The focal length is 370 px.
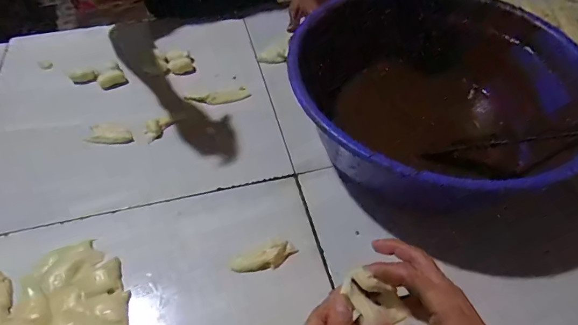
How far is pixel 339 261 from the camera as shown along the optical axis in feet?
1.645

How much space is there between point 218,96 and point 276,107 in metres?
0.112

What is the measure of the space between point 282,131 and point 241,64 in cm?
19.6

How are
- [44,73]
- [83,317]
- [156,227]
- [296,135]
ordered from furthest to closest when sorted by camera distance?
[44,73]
[296,135]
[156,227]
[83,317]

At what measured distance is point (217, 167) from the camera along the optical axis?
0.593m

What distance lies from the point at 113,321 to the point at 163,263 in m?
0.090

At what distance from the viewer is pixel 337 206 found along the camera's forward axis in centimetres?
55.0

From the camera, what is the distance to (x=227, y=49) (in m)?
0.783

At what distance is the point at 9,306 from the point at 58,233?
0.336 feet

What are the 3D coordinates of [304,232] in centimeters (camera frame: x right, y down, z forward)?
(2.4, 10.9, 58.6)

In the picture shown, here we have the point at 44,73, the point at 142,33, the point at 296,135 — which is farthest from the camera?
the point at 142,33

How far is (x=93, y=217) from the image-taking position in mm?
540

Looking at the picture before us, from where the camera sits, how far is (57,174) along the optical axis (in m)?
0.649

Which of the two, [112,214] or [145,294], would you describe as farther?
[112,214]

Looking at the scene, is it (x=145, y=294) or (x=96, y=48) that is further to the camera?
(x=96, y=48)

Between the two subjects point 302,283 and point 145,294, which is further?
point 302,283

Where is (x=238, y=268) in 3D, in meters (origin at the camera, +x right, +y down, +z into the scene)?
(-0.067, 0.141, 0.495)

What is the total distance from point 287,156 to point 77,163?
38.5cm

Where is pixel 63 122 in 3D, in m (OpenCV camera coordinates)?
(-0.410, -0.073, 0.680)

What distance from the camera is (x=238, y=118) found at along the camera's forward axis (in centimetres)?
66.4

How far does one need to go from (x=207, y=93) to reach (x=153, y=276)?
345 millimetres

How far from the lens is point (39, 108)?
0.669 meters

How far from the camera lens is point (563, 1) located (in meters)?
0.862
